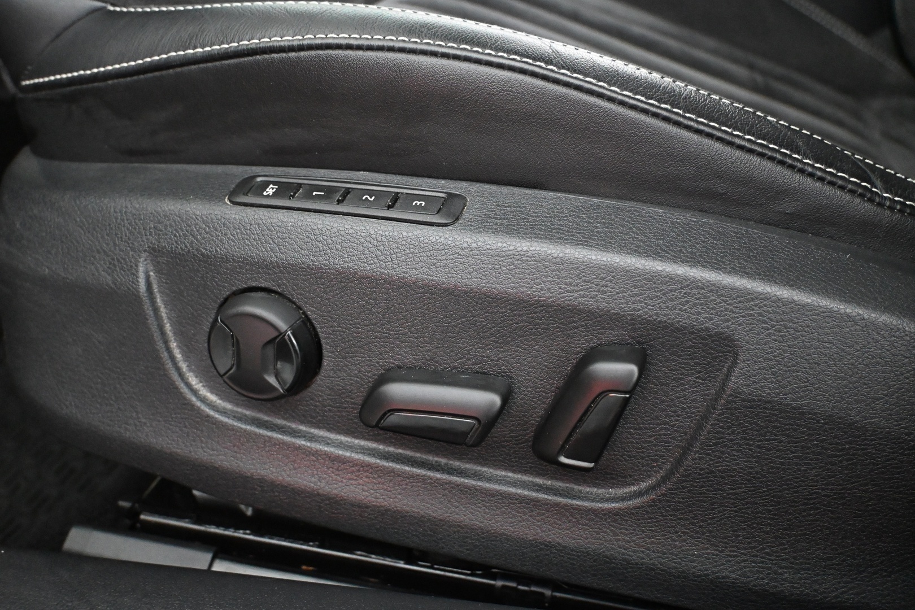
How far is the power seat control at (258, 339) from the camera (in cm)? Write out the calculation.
Edge pixels: (208, 345), (320, 345)
Actual size ≈ 4.2 cm
Apparent size = 320 − 208 = 112 px
Focal length ≈ 860 px
Depth = focal length × actual size / apparent size = 860 × 4.2 / 112 = 32.2 cm
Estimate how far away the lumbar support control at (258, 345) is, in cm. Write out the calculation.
Edge pixels: (208, 346), (320, 346)
Actual size ≈ 4.2 cm
Apparent size = 320 − 208 = 112 px
Depth = focal length × actual size / apparent size = 860 × 4.2 / 112 = 32.2 cm
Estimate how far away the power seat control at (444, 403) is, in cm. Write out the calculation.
Edge pixels: (366, 394), (499, 415)
Actual size ≈ 4.9 cm
Apparent size = √((499 − 366)² + (415 − 394)²) = 135 px
Depth = focal length × actual size / apparent size = 860 × 4.9 / 135 = 31.2 cm
